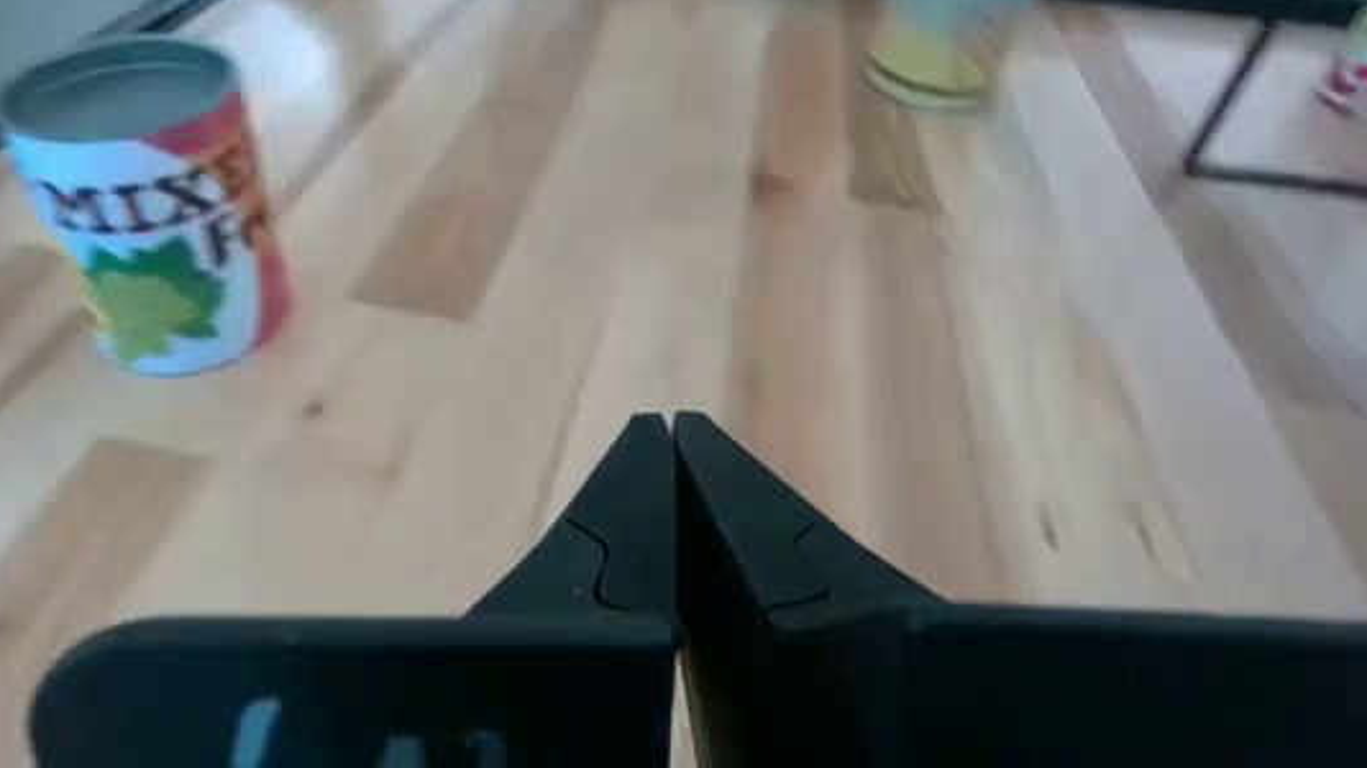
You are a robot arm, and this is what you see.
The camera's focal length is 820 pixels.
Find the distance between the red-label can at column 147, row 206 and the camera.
0.220 meters.

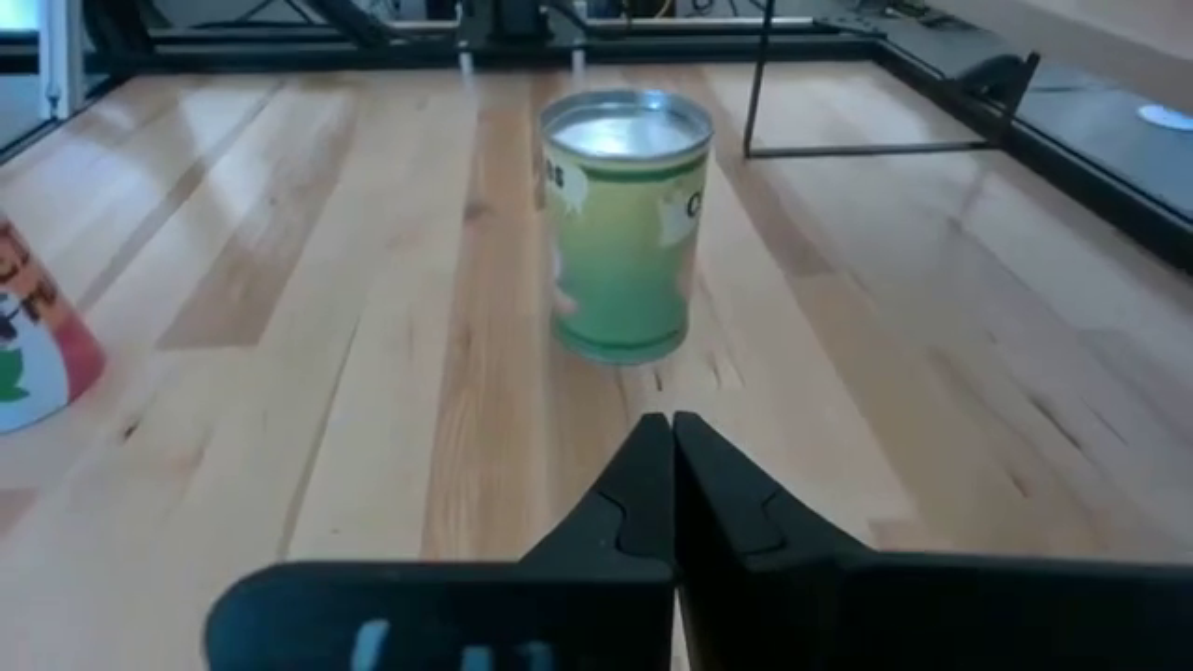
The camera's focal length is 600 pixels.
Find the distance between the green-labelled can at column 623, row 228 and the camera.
0.227 meters.

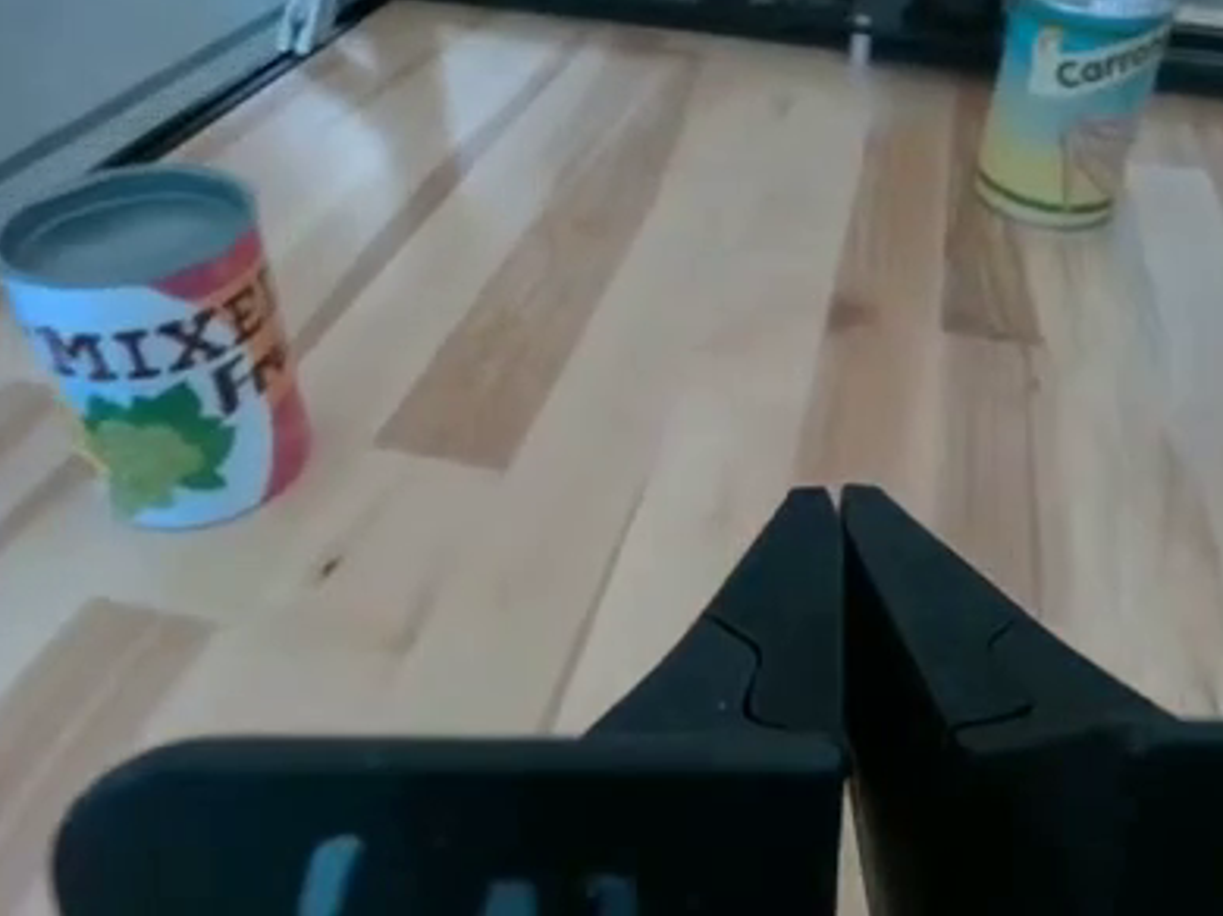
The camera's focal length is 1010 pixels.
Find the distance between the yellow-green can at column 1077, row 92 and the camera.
0.422 meters.

